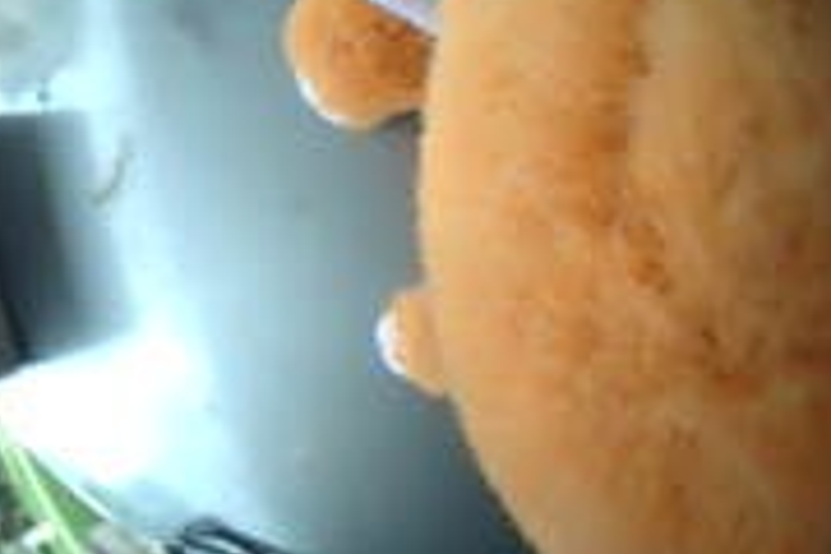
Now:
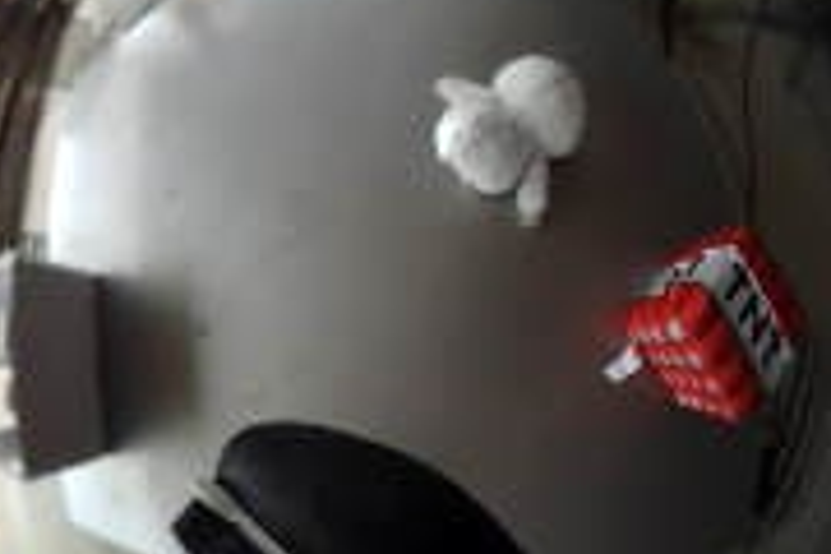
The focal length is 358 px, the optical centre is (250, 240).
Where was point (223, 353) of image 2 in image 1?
[78, 147]
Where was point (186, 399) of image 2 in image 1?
[60, 274]
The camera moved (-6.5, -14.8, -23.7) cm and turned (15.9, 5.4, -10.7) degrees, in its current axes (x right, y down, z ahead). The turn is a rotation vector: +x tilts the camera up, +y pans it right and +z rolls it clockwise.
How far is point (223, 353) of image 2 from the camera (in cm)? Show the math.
Same point in image 1: (78, 147)
Lens distortion: too large to triangulate
Depth by eye: about 40.1 cm
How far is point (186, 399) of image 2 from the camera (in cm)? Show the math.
Same point in image 1: (60, 274)
Lens distortion: too large to triangulate
Depth by eye: about 42.1 cm
